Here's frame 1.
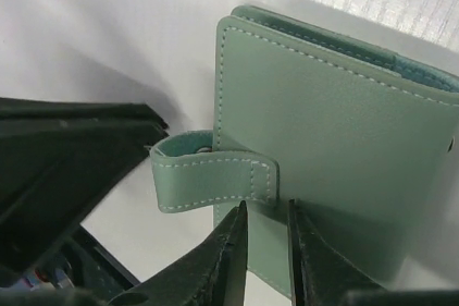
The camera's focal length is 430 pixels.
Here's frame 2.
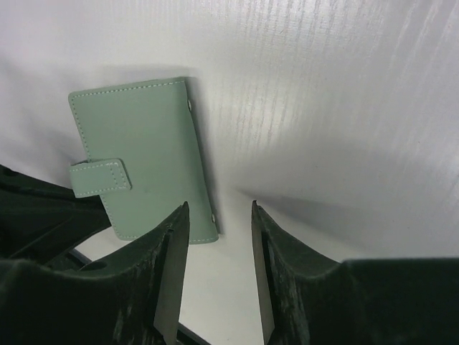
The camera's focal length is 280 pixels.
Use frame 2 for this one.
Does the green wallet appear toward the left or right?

Left

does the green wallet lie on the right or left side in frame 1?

Right

